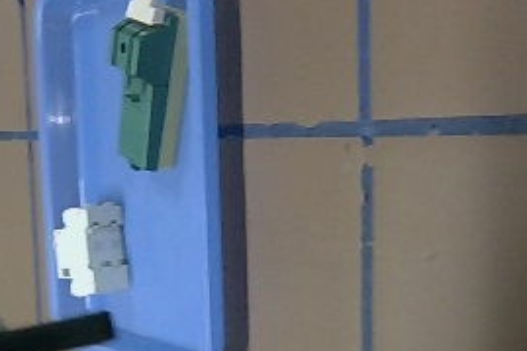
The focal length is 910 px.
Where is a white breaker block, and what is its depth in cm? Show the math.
Position in the image: (91, 257)
Edges: (85, 207), (96, 293)
Span in the image = sqrt((96 - 85)^2 + (293 - 207)^2) = 87 px
True span ≈ 7.2 cm
Distance = focal length * true span / span in the image = 910 * 7.2 / 87 = 75.3 cm
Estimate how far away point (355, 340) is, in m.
0.563
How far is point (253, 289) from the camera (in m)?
0.638
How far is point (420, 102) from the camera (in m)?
0.504
